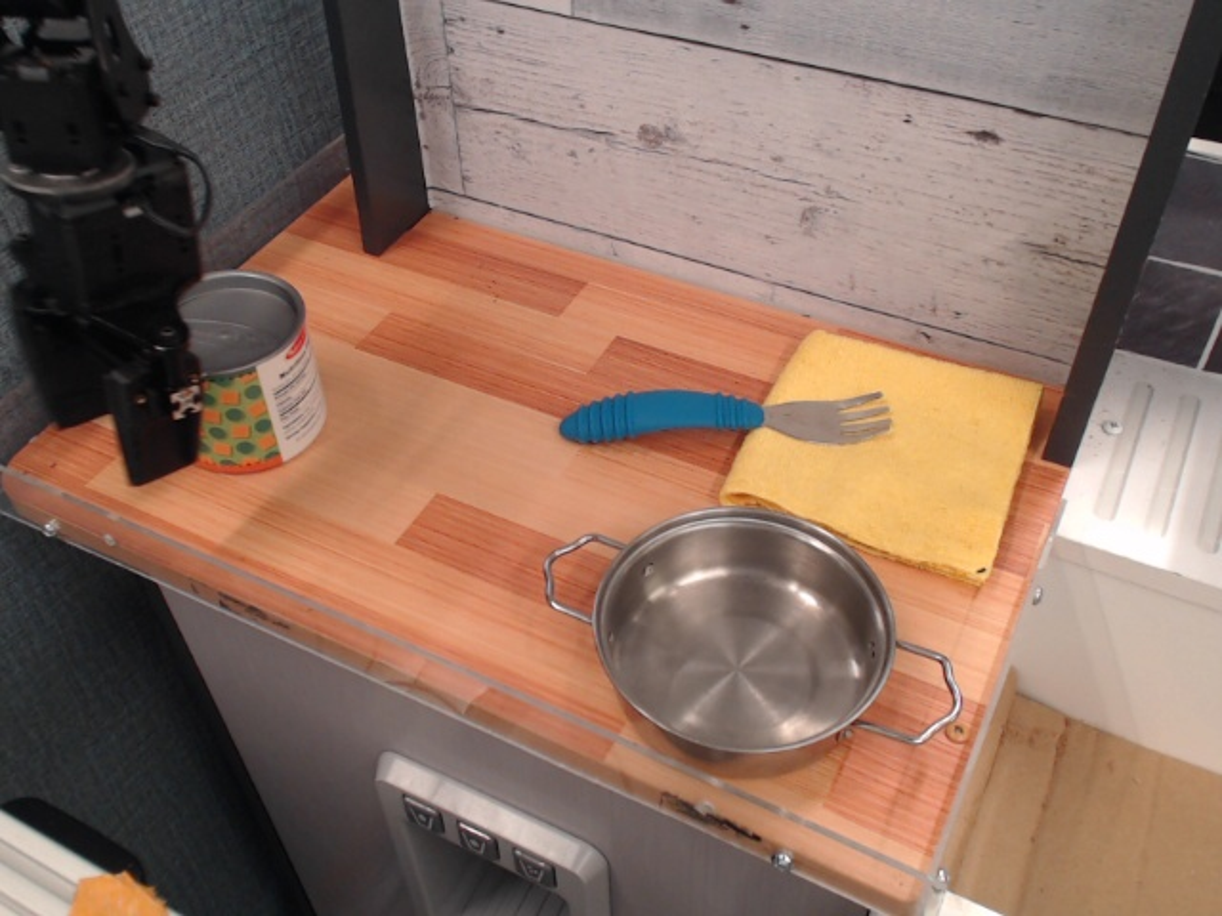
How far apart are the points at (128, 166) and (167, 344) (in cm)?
6.1
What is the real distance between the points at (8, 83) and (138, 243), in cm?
6.3
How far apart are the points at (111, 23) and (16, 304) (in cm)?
12.1
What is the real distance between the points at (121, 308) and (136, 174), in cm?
4.5
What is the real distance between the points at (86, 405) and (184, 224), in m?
0.095
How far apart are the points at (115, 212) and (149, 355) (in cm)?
4.8
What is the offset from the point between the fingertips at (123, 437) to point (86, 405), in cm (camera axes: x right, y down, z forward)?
-1.9, -1.3, 1.2
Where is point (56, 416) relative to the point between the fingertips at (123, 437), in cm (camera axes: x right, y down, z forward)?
-2.7, -0.8, 0.3
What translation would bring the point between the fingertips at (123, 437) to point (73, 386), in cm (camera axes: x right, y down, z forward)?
-2.0, -2.0, 0.3
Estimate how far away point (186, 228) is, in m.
0.409
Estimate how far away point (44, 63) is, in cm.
35.9
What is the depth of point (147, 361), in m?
0.391
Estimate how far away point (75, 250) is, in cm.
38.0
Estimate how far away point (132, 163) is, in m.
0.386
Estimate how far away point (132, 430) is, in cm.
39.9
